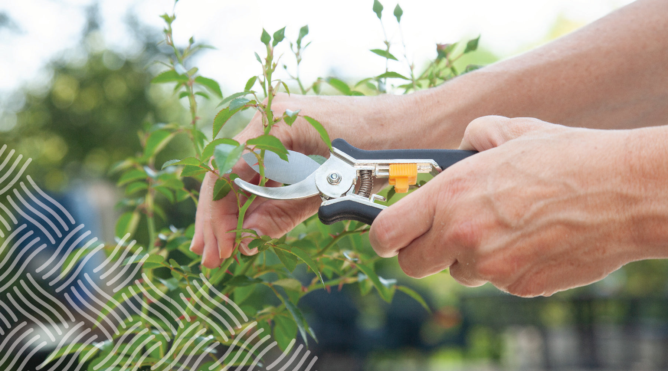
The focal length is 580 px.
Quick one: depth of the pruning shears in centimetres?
35.4 centimetres
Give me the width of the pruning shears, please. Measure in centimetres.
5.0 centimetres
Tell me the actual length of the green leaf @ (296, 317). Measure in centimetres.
3.7 centimetres
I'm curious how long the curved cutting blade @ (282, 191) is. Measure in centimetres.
5.1 centimetres
